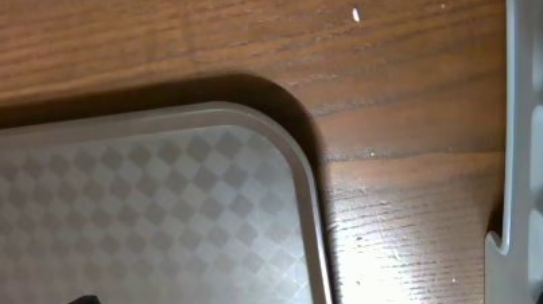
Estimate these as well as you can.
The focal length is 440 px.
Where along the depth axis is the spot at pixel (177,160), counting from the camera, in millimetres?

~251 mm

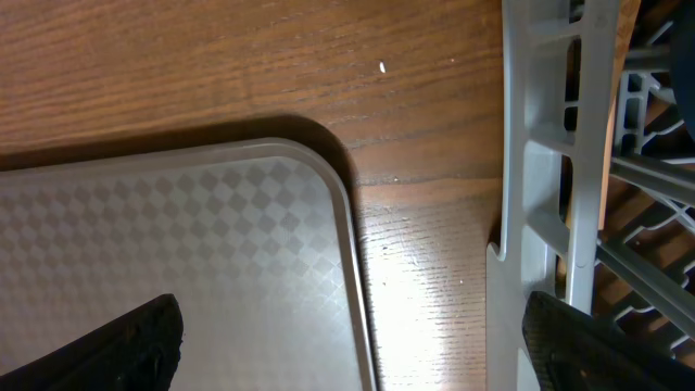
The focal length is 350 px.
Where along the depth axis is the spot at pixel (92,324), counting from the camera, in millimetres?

~306 mm

